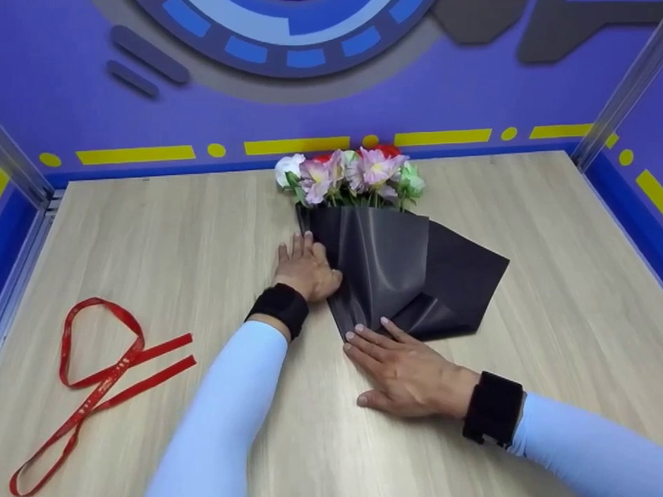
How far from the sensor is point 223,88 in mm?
678

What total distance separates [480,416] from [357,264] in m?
0.305

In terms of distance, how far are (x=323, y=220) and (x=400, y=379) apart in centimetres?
32.6

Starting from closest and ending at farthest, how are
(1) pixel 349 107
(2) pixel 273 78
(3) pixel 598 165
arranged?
(2) pixel 273 78, (1) pixel 349 107, (3) pixel 598 165

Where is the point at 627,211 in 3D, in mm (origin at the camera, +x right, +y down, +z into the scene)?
(638, -79, 776)

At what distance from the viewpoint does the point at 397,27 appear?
0.613 meters

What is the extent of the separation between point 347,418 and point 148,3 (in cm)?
67.0

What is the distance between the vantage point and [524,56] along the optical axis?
66.5cm

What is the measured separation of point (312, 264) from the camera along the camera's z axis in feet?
2.029

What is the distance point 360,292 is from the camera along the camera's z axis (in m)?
0.633

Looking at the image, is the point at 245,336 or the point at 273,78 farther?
the point at 273,78

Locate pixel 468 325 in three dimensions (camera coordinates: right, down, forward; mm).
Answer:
(222, 125, 595)

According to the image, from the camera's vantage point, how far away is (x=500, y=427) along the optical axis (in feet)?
1.391

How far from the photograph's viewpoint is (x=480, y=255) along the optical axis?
0.690 m

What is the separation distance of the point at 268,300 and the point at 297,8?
1.480 ft

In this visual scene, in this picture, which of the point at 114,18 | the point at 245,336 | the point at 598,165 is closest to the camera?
the point at 245,336

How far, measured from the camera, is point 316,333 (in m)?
0.603

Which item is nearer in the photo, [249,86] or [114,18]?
[114,18]

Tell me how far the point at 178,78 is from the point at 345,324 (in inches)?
19.93

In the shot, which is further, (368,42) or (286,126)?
(286,126)

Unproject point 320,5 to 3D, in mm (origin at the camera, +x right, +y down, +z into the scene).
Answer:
(-16, -380, 578)

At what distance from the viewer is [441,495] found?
480 millimetres

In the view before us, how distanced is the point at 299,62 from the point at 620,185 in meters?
0.729
